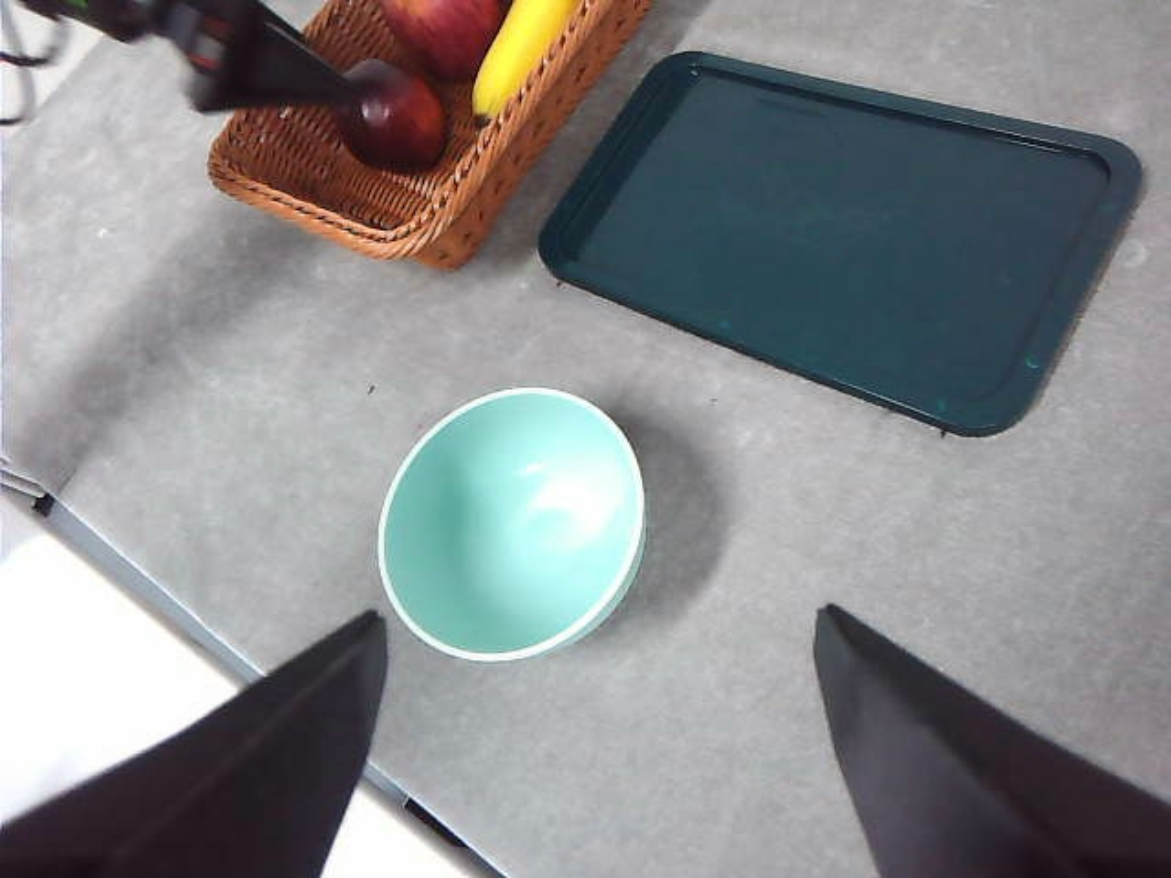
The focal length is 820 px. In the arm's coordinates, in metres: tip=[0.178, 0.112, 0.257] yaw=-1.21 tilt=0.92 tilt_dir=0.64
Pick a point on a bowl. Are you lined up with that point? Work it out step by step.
Bowl: at (515, 524)
Spot straight below the gripper: (805, 793)
Gap right in the picture ≈ -0.120 m
Gap up in the picture ≈ 0.119 m
Picture right, in the arm's axes = (cos(yaw), sin(yaw)) = (cos(-1.21), sin(-1.21)) = (0.353, -0.936)
Picture up, in the arm's axes = (-sin(yaw), cos(yaw)) = (0.936, 0.353)
Move = gap right × picture right + gap up × picture up = -0.120 × (0.353, -0.936) + 0.119 × (0.936, 0.353) = (0.069, 0.154) m
Target = tip + move = (0.178, 0.112) + (0.069, 0.154) = (0.247, 0.266) m
Distance to move = √(0.069² + 0.154²) = 0.169 m
Lined up (within 0.02 m)? 0.169 ≥ 0.02, so no
